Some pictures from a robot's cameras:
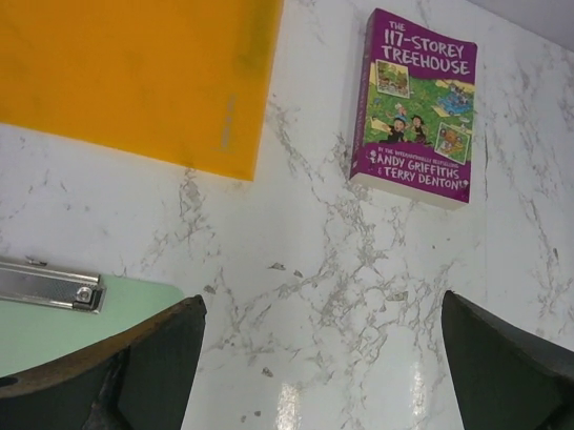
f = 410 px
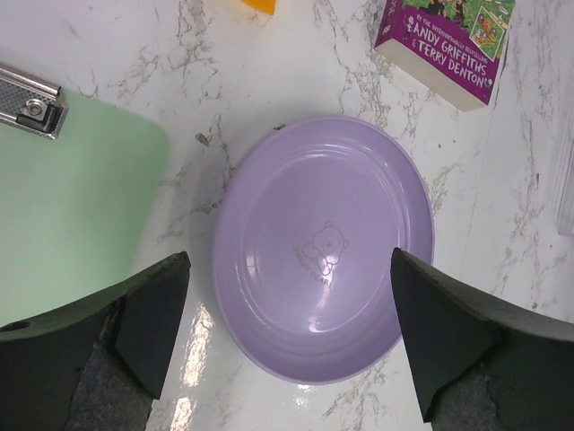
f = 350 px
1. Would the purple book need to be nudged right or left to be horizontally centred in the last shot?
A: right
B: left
B: left
